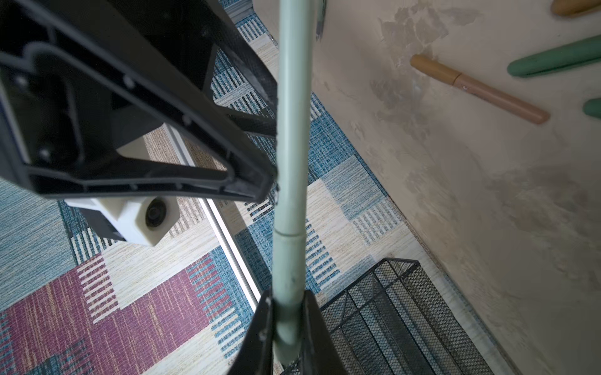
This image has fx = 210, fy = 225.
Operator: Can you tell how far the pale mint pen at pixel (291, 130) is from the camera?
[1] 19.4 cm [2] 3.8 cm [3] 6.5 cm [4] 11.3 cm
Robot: 3
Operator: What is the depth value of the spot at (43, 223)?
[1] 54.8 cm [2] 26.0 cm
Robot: 1
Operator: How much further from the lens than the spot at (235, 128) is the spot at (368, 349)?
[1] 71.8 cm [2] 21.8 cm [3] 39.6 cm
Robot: 3
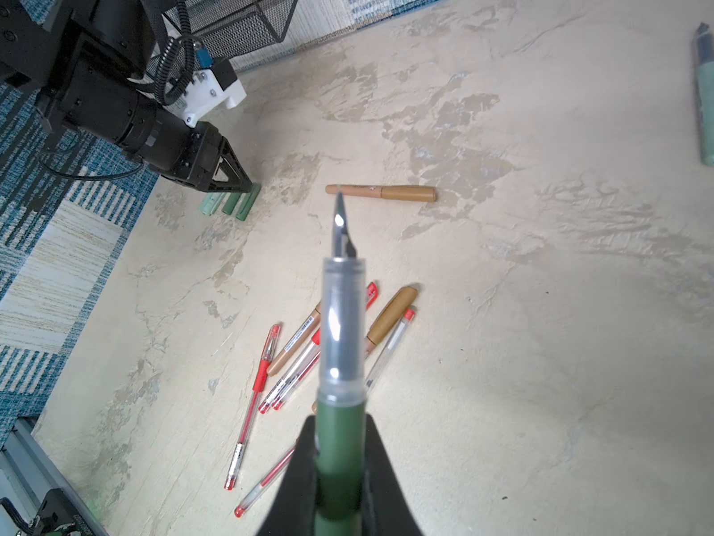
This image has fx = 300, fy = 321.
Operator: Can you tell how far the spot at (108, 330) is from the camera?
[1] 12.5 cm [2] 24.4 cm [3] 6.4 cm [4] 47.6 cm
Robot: 4
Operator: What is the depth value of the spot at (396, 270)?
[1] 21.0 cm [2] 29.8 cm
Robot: 2
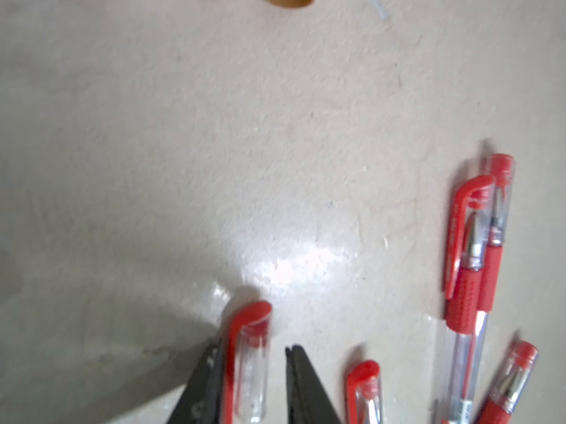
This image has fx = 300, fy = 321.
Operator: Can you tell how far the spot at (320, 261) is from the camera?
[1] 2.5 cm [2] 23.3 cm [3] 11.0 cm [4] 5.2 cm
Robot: 3
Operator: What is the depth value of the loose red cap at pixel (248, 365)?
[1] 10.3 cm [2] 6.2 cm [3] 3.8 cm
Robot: 1
